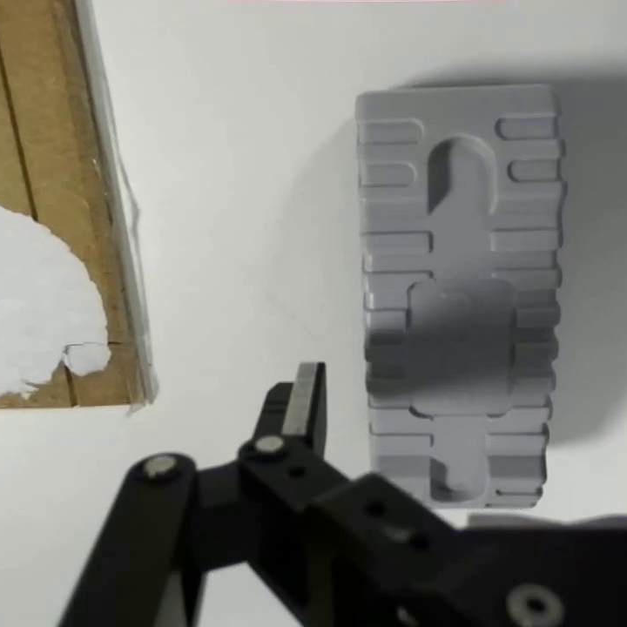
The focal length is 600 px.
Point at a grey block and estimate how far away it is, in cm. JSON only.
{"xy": [460, 146], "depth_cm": 15.4}
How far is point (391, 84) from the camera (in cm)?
19.4
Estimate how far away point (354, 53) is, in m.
0.192
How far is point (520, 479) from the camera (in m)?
0.178
